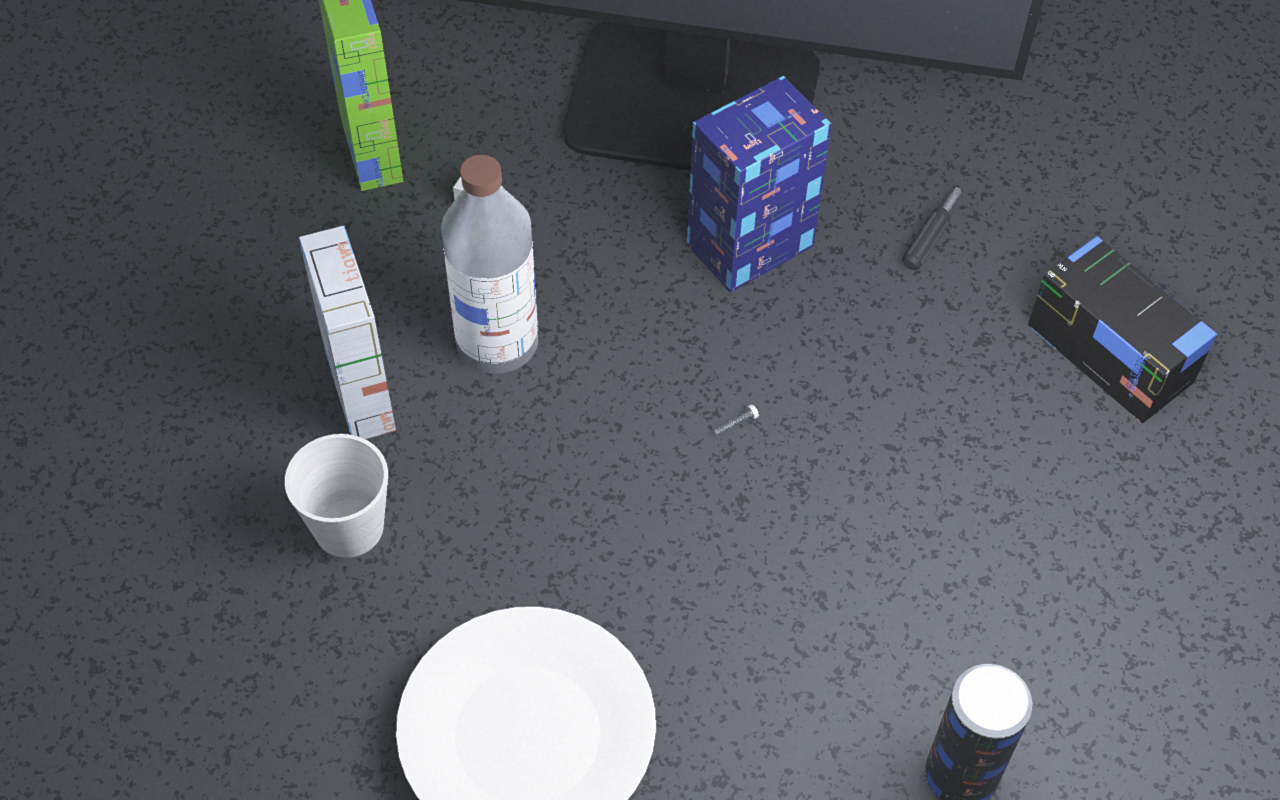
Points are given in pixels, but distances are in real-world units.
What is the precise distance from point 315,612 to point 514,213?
1.114 feet

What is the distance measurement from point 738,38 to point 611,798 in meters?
0.685

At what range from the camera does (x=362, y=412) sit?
142.4cm

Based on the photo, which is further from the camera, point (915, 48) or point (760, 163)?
point (915, 48)

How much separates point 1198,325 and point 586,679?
1.856 feet

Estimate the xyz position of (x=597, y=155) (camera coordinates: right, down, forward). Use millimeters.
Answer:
(-38, -221, 1622)

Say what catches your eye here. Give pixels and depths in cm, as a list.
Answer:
- screwdriver (929,233): 155.8 cm

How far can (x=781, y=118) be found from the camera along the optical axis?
1441 millimetres

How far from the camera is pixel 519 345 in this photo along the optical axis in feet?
4.829

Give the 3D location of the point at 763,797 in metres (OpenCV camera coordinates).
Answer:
(0.089, 0.286, 1.291)

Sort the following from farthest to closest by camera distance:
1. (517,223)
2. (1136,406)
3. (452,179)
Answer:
(452,179) → (1136,406) → (517,223)

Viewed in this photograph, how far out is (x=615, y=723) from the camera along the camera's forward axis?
1311mm

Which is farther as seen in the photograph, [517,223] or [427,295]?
[427,295]

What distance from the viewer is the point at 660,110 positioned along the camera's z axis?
5.396 feet

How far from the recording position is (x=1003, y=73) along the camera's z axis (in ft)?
5.110

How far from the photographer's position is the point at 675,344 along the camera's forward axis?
151.1 centimetres

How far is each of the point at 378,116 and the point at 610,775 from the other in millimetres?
601

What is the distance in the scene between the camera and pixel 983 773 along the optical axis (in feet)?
4.036
